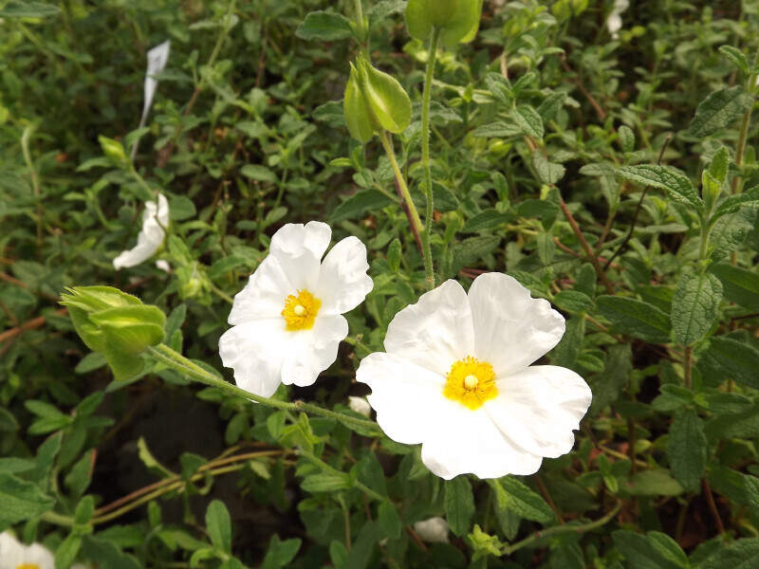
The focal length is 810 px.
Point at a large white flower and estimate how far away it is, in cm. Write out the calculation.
Pixel: (475, 379)
Edge pixels: (384, 341), (578, 423)
Apparent size = sqrt((578 - 384)^2 + (423 - 341)^2) = 211 px
Actual size ≈ 4.6 cm
Distance from the camera = focal length * actual size / apparent size = 810 * 4.6 / 211 = 17.7 cm
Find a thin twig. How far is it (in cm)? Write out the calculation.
Pixel: (637, 209)
Edge pixels: (605, 268), (671, 135)
Apparent size = sqrt((671 - 605)^2 + (268 - 135)^2) = 148 px
Actual size ≈ 4.3 cm
Distance from the camera = focal length * actual size / apparent size = 810 * 4.3 / 148 = 23.5 cm
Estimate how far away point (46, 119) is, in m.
0.398
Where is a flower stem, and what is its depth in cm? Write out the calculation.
Pixel: (427, 154)
Edge pixels: (427, 286), (433, 28)
Apparent size = sqrt((433 - 427)^2 + (286 - 28)^2) = 258 px
Actual size ≈ 5.5 cm
Distance from the camera = focal length * actual size / apparent size = 810 * 5.5 / 258 = 17.3 cm
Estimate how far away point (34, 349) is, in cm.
32.2
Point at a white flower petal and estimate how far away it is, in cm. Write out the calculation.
Pixel: (473, 447)
Edge pixels: (426, 439), (539, 465)
Apparent size = sqrt((539 - 426)^2 + (465 - 439)^2) = 116 px
Actual size ≈ 2.4 cm
Distance from the camera = focal length * actual size / apparent size = 810 * 2.4 / 116 = 16.8 cm
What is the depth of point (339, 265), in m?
0.192
